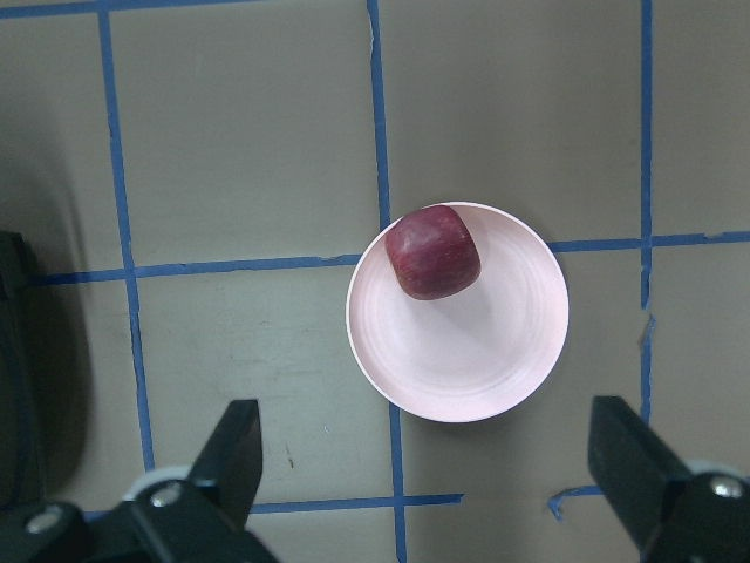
What's the minimum gripper opening that fits around the dark red apple?
Answer:
65 mm.
Need the farther of the plate and the dark red apple from the camera.
Answer:
The plate.
Distance between the plate at (457, 358) and the dark red apple at (430, 246) please
Answer:
135 mm.
